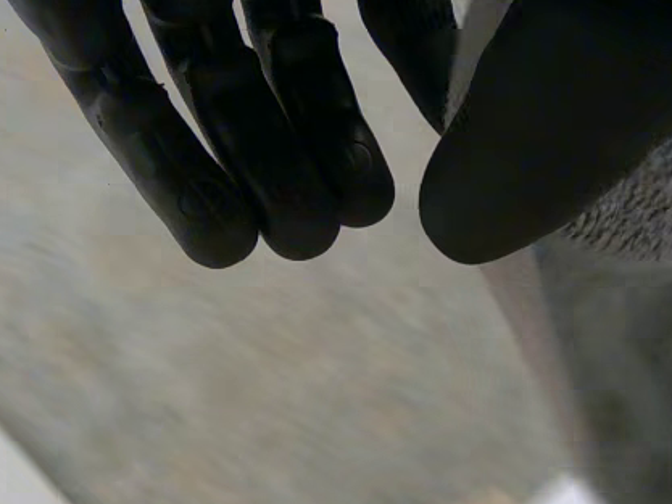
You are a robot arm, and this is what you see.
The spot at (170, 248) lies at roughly 559 mm from the camera.
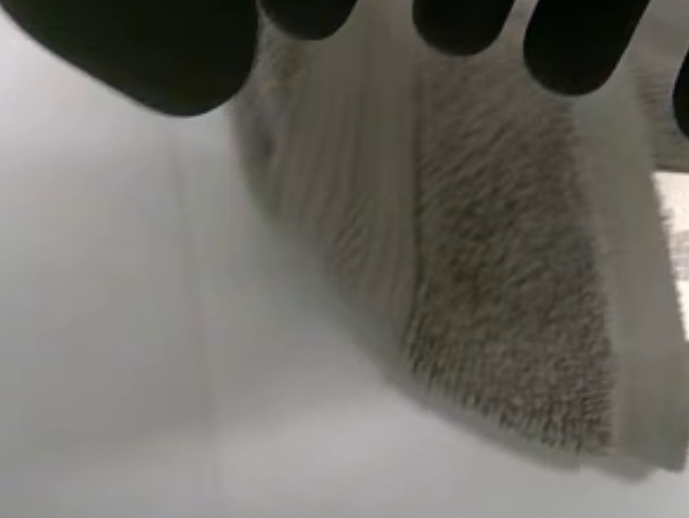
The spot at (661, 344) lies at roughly 290 mm from the camera.
